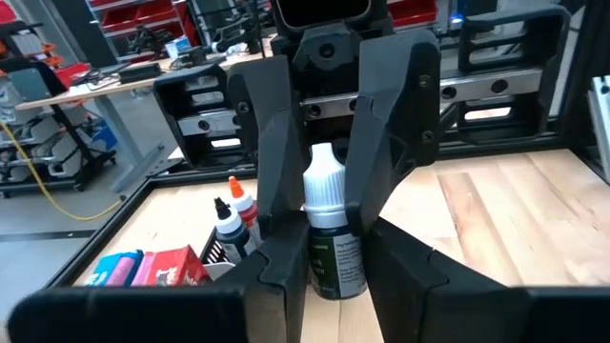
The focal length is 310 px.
Operator: What's the camera's distance to point (123, 226) in millimetres? Digits only.
Robot: 528
Operator: What's the z-distance of point (359, 328) from the camera in millimetres? Digits only.
Robot: 304
Operator: What's the difference between how far point (574, 136) is and how far point (560, 272) is from the camera in millimetres? Digits only.
Robot: 138
Operator: Depth estimate for point (223, 30), please. Use millimetres. Digits only.
Robot: 1732
Operator: Not the pixel distance, the real one: how far is point (123, 226) from point (77, 26) in millimetres? Digits only.
Robot: 5247
